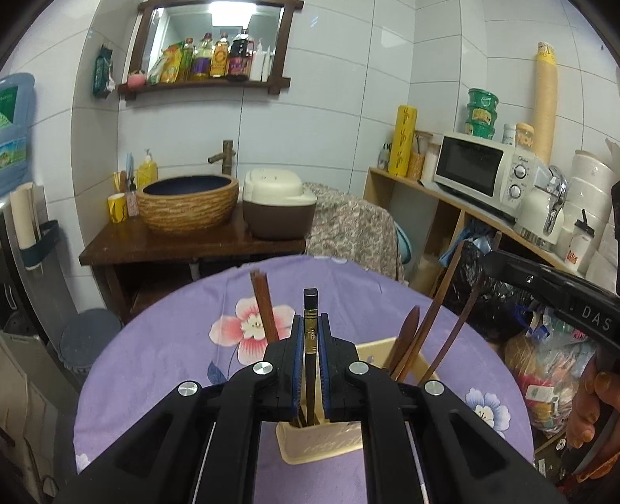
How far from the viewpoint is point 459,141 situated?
779mm

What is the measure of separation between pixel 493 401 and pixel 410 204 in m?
1.101

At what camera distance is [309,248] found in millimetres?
806

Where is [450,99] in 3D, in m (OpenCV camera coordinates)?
(0.663, -0.732, 0.846)

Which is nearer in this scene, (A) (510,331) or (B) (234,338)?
(B) (234,338)

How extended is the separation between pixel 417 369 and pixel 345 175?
1.151 metres

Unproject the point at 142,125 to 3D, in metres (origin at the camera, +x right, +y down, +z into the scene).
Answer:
(-0.732, -0.560, 0.771)

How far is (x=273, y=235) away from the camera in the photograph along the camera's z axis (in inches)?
28.83

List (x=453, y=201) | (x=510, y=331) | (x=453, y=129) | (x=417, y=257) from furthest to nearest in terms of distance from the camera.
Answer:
(x=417, y=257) → (x=453, y=129) → (x=453, y=201) → (x=510, y=331)

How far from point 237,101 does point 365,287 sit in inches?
36.45

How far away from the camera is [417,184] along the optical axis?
3.049 feet

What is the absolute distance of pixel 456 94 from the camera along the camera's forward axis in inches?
31.55

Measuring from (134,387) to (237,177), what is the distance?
97.4cm

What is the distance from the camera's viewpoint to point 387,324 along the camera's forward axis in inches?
17.73

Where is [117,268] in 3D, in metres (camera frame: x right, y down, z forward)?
(-0.655, 0.050, 0.633)

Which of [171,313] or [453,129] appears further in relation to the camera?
[453,129]

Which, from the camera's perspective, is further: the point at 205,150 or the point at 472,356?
the point at 205,150

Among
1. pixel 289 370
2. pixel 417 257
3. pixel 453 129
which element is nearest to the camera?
pixel 289 370

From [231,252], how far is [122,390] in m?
0.516

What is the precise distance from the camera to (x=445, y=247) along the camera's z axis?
1.065 m

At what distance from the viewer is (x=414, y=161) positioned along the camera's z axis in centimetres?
103.9

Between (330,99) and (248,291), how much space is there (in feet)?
3.268

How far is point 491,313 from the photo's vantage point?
0.599m
